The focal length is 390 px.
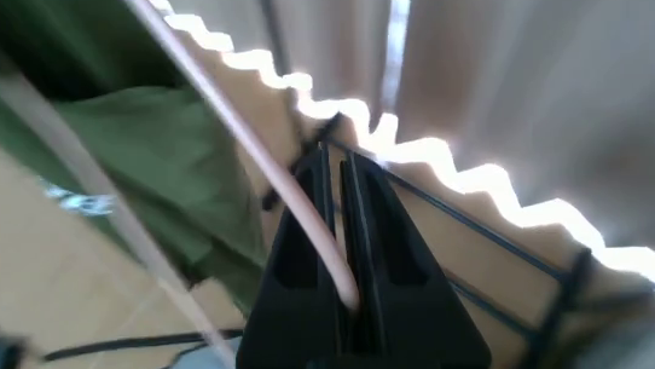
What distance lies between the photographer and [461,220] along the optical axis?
101.5cm

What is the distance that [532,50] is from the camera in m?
0.656

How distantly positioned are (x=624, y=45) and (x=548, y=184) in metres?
0.442

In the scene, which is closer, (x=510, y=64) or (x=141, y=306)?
(x=510, y=64)

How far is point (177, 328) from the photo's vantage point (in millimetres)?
1003

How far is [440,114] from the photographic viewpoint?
93.8cm

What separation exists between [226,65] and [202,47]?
0.330 feet

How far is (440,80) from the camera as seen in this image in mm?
825

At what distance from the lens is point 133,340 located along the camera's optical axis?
1.002 metres

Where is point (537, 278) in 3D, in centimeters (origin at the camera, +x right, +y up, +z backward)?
(49.2, -22.2, -94.6)

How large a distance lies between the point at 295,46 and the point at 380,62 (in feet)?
0.790

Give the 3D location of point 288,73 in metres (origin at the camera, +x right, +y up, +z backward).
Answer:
(-0.114, 0.321, -1.132)

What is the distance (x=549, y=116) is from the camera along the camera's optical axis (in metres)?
0.784

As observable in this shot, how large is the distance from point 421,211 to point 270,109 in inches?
21.28

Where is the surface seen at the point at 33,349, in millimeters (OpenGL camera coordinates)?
(-791, -442, -1011)

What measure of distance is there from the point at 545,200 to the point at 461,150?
0.236 metres

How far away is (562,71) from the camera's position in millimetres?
663

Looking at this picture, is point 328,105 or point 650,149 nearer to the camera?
point 650,149

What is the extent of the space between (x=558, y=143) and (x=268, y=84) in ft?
2.637

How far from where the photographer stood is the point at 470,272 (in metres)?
0.970
